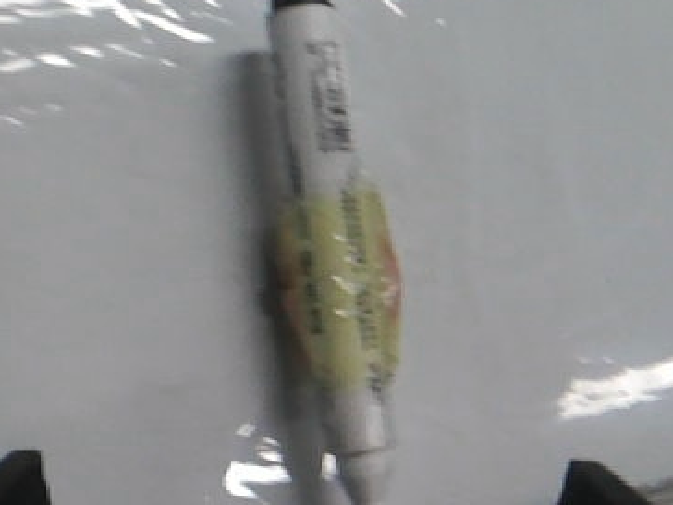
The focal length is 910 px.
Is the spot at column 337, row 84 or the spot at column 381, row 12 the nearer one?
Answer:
spot at column 337, row 84
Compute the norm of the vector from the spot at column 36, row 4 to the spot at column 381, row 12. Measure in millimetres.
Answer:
86
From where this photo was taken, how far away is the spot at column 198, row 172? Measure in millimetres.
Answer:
216
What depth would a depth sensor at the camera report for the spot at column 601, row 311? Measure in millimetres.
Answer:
250
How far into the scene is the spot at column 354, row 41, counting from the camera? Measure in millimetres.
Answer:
235
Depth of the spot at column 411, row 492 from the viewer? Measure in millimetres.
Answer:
225
